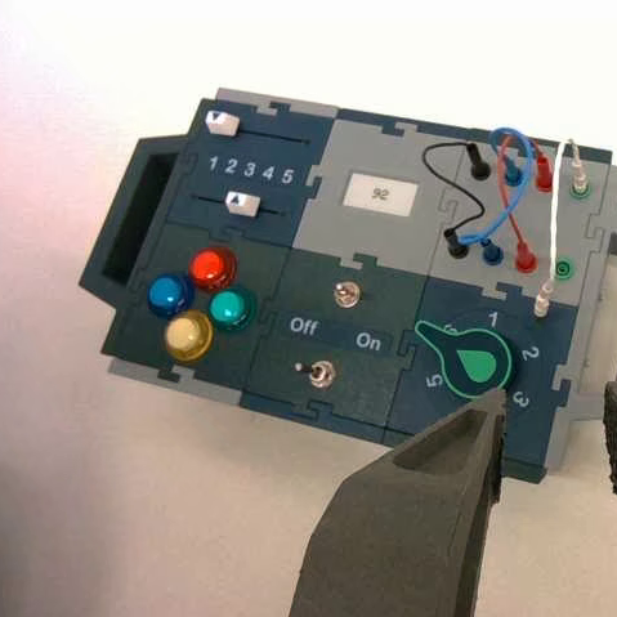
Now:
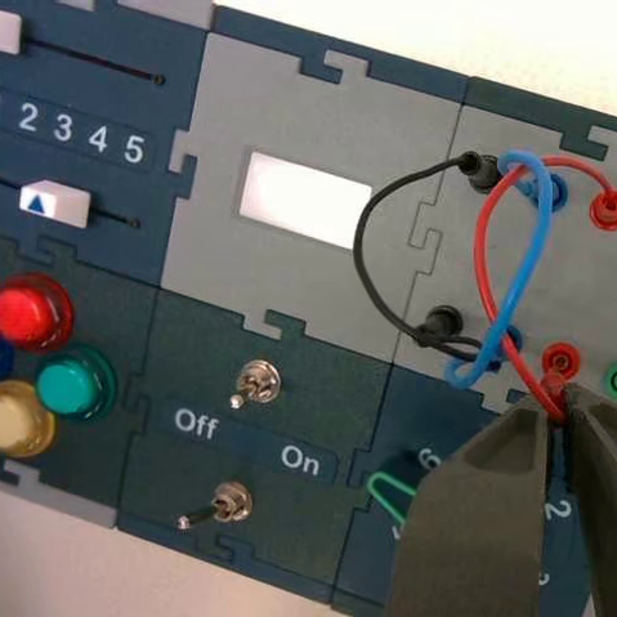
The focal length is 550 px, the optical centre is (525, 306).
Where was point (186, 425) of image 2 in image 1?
[297, 328]
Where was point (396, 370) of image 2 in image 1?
[430, 279]
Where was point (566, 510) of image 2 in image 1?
[535, 353]
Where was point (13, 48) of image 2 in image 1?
[233, 134]
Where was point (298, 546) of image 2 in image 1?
[362, 401]
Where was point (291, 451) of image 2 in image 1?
[363, 336]
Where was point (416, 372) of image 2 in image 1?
[442, 279]
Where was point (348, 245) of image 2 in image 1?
[405, 214]
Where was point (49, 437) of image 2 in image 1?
[207, 343]
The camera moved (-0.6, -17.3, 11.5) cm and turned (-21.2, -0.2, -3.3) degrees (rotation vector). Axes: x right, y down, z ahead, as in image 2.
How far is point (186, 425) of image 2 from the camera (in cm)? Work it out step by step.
Same point in image 1: (297, 328)
Lens distortion: small
Corrected for the turn = (297, 328) rotated by (21.2, 0.2, 3.3) degrees = (291, 103)
Shift in y = 103 - 425 = -322 px
Pixels from centre = 103 - 306 = -203 px
Depth = (focal length · move down - pixels from centre · move ahead) / shift = (550 · (-17.3) - (-203) · 11.5) / (-322) = (-9515 - (-2334.5)) / (-322) = -7180.5 / (-322) = 22.3 cm
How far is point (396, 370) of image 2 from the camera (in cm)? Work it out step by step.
Same point in image 1: (430, 279)
Lens distortion: small
Corrected for the turn = (430, 279) rotated by (21.2, 0.2, 3.3) degrees = (431, 55)
Shift in y = 55 - 370 = -315 px
Pixels from centre = 55 - 306 = -251 px
Depth = (focal length · move down - pixels from centre · move ahead) / shift = (550 · (-17.3) - (-251) · 11.5) / (-315) = (-9515 - (-2886.5)) / (-315) = -6628.5 / (-315) = 21.0 cm
